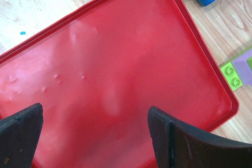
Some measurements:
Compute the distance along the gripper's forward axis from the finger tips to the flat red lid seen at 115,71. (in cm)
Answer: That'd be 6.2 centimeters.
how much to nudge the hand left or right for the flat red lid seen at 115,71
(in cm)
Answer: Should be 2.1 centimeters to the right.
